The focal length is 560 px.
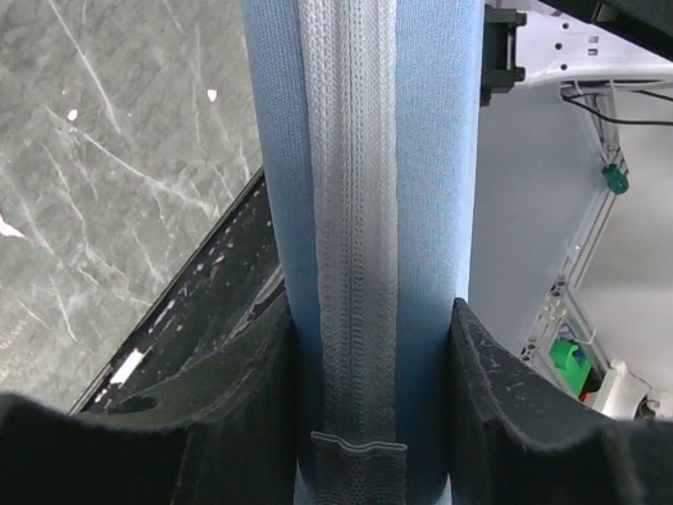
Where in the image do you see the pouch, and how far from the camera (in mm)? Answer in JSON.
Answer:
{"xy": [357, 123], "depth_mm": 88}

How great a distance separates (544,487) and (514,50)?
1.567 feet

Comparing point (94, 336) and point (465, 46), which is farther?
point (94, 336)

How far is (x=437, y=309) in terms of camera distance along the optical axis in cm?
10.5

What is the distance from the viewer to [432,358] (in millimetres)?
109

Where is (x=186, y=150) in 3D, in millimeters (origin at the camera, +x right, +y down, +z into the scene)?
(-118, -82, 462)

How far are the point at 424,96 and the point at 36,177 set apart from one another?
14.94 inches

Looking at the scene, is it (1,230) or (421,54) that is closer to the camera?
(421,54)

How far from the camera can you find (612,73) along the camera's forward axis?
0.46m

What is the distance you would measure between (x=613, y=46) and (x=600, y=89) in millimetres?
434

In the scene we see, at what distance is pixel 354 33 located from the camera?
82 millimetres

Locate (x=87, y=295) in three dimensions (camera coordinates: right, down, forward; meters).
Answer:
(-0.180, 0.031, 0.431)

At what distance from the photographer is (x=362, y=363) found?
104 millimetres

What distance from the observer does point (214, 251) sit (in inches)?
19.23

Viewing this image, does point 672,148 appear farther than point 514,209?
Yes

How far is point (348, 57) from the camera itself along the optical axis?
0.08 m

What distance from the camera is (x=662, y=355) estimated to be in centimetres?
185.7

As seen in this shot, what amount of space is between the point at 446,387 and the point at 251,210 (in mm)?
409
